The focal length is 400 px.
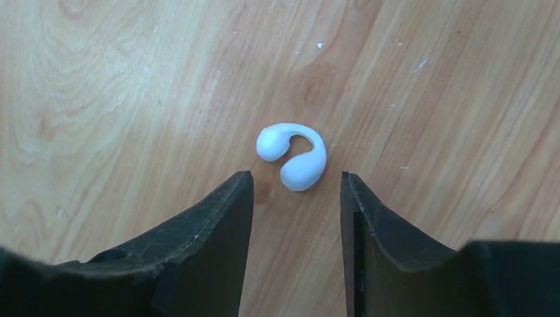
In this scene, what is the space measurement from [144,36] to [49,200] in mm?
79

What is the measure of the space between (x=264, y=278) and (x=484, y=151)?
0.347ft

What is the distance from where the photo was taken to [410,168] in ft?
0.521

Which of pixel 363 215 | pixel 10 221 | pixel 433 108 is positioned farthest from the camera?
pixel 10 221

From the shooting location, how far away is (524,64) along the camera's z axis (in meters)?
0.146

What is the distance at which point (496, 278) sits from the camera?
1.24 inches

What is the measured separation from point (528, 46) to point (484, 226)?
2.94 inches

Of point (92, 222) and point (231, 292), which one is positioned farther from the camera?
point (92, 222)

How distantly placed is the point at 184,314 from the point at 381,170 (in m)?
0.104

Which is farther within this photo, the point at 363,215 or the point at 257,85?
the point at 257,85

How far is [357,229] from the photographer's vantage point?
91 mm

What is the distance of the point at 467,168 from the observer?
157 mm

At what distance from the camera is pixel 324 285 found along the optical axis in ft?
0.567

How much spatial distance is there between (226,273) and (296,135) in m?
0.066

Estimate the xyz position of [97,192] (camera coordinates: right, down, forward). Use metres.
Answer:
(-0.074, 0.014, 0.169)

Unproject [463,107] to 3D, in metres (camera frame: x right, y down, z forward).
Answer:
(0.073, -0.020, 0.152)

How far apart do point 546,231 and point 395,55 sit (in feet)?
0.325

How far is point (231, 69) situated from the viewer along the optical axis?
15.4 centimetres

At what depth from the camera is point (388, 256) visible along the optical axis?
0.235ft

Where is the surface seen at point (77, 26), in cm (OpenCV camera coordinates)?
(-7.7, -5.0, 15.4)

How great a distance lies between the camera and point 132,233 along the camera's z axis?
0.172 meters

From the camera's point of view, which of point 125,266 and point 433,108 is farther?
point 433,108

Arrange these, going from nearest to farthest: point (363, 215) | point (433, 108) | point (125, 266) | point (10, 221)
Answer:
point (125, 266)
point (363, 215)
point (433, 108)
point (10, 221)
